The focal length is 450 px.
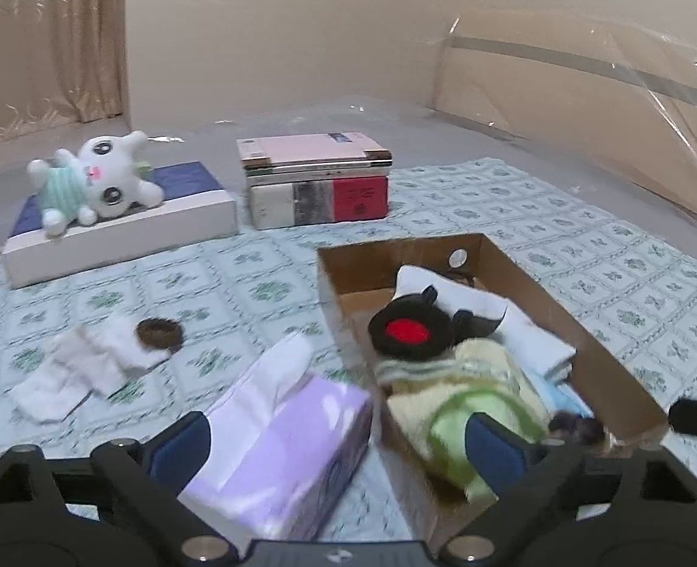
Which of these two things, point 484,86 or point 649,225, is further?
point 484,86

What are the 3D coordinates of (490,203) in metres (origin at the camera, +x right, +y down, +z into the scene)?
(0.270, -0.155, 0.835)

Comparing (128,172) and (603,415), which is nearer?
(603,415)

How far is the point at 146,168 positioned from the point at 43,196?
170mm

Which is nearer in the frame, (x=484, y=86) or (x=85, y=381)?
(x=85, y=381)

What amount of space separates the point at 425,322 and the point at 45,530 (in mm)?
346

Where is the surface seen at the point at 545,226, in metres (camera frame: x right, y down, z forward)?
(0.357, -0.106, 0.768)

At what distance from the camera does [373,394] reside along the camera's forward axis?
318 millimetres

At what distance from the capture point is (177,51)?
1.214m

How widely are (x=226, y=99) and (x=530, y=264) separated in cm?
114.5

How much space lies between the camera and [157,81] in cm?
122.5

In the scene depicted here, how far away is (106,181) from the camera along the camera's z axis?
21.19 inches

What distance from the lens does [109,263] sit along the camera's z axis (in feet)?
1.869

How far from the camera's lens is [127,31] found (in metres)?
1.104

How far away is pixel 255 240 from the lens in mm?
625

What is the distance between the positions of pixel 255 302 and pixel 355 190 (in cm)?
28.2

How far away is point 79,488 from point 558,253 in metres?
0.716

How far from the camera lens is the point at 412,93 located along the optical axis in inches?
67.44

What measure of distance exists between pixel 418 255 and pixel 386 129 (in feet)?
3.134

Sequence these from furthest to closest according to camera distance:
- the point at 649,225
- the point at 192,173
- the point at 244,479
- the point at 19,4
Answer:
the point at 19,4
the point at 649,225
the point at 192,173
the point at 244,479

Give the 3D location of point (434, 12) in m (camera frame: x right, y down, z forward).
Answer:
(0.348, -1.088, 1.572)

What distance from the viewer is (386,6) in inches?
58.20

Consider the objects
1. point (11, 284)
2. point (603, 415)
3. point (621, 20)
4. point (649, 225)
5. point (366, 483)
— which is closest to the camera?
point (366, 483)
